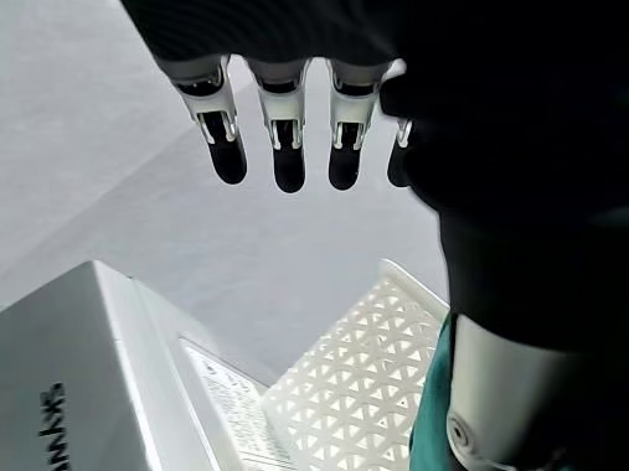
extra camera distance the spot at (341, 438) compared to the spot at (113, 372) (inches) = 2.4
the spot at (272, 103) z distance from camera (inches) = 5.8
deeper object, the spot at (488, 384) vs the spot at (410, 285) = spot at (410, 285)
the spot at (463, 371) depth (from camera) (inches) = 3.1
range to the spot at (287, 5) (inches) = 2.5
